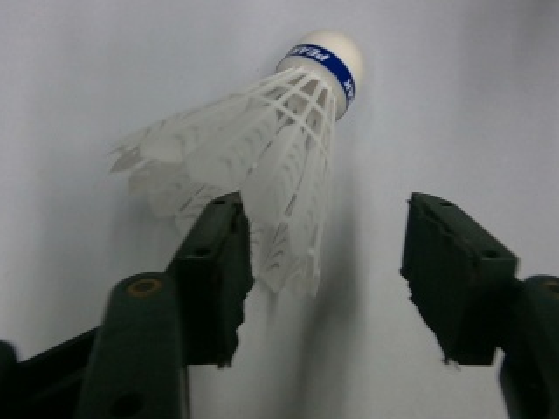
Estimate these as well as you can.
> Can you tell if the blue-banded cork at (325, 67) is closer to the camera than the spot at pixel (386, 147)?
Yes.
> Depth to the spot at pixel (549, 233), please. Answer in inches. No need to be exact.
5 inches.
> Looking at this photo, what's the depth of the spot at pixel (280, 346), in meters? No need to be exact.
0.13 meters.
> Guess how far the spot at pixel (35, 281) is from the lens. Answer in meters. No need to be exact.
0.13 meters.
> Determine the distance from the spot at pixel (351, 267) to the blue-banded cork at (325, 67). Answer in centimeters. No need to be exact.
7 centimeters.
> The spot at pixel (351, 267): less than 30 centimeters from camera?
Yes.
